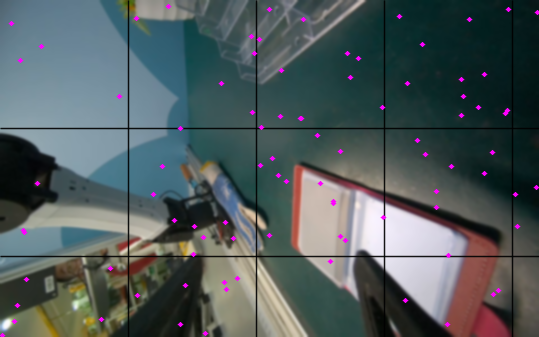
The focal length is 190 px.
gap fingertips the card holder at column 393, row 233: 9.8 cm.
